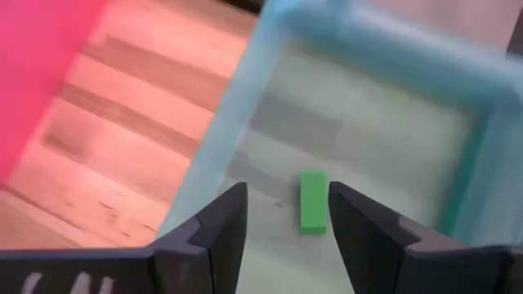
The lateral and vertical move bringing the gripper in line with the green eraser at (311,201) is 2 centimetres right and 6 centimetres down.
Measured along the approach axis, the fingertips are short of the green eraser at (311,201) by 9 centimetres.
